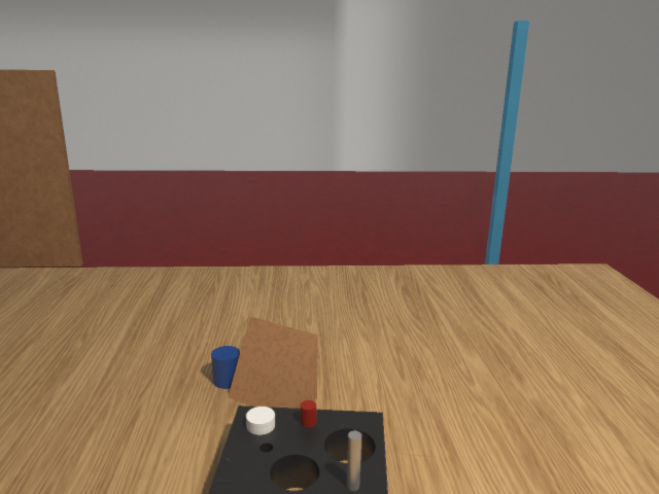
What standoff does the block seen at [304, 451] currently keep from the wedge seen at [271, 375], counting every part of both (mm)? 22
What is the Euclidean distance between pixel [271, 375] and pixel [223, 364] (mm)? 50
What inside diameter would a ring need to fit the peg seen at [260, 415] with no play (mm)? 22
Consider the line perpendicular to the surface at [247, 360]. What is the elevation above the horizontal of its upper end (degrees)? 30
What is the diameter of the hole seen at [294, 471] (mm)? 35
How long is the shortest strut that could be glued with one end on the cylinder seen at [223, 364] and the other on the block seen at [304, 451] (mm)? 72
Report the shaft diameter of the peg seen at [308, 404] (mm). 13
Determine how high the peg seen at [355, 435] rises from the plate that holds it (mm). 42
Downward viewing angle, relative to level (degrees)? 20
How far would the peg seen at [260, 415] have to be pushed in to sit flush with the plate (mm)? 10
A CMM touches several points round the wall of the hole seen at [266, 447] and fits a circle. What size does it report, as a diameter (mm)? 10
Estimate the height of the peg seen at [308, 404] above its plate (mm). 16
